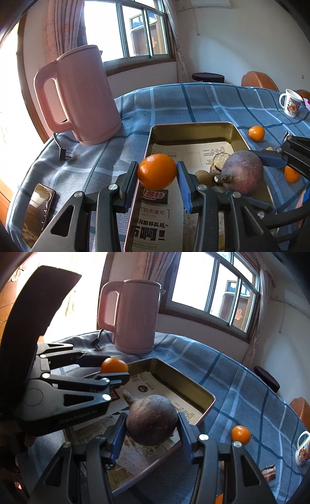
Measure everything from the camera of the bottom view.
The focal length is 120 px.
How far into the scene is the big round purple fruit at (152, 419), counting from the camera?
89mm
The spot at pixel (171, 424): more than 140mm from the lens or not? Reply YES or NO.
NO
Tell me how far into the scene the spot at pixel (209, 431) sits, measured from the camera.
169mm
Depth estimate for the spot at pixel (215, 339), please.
1332mm
